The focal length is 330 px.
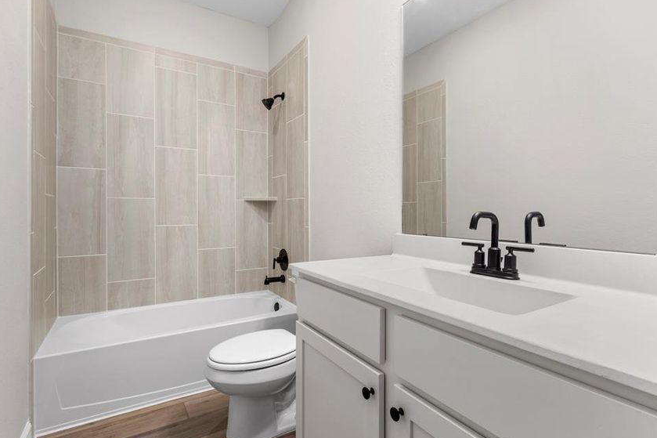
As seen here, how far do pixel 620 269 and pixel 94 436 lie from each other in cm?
227

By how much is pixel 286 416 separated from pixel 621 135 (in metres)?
1.80

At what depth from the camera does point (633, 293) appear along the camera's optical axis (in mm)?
774

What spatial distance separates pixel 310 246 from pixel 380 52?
1.23 meters

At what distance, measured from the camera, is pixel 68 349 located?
1767 millimetres

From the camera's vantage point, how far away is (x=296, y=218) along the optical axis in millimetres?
2413

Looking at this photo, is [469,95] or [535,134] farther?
[469,95]

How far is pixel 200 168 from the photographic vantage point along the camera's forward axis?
2.60 metres

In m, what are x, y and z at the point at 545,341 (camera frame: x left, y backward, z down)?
(-0.32, -0.50, 0.18)

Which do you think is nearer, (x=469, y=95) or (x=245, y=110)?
(x=469, y=95)

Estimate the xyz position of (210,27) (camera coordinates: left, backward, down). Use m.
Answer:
(0.93, -2.61, -1.51)

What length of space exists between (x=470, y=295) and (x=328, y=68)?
1548mm

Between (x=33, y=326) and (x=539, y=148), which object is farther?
(x=33, y=326)

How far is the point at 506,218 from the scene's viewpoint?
1.07m

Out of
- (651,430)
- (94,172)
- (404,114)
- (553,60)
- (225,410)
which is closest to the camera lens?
(651,430)

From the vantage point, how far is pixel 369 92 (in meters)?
1.64

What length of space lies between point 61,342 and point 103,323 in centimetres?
31

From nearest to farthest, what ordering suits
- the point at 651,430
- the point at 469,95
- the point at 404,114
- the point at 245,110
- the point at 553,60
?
the point at 651,430 < the point at 553,60 < the point at 469,95 < the point at 404,114 < the point at 245,110

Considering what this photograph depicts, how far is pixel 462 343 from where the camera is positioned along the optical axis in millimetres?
615

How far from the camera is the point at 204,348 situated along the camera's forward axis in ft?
6.78

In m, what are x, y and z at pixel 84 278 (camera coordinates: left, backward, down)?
(1.61, -2.22, 0.39)

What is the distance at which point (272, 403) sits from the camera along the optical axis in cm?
170

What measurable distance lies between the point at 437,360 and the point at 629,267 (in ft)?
1.76
